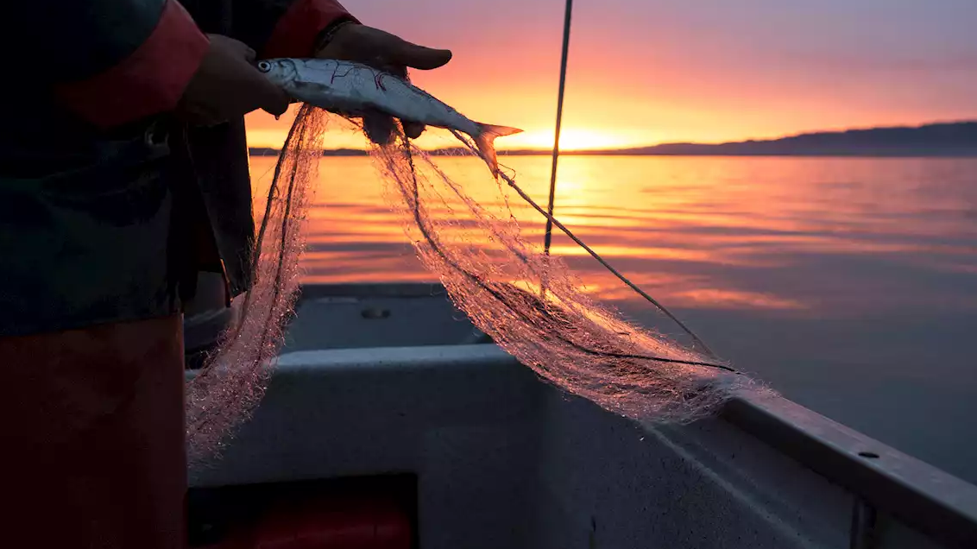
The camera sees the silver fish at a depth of 1199 millimeters.
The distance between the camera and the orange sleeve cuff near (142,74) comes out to 906 millimeters.
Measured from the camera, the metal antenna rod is 2469 millimeters away.
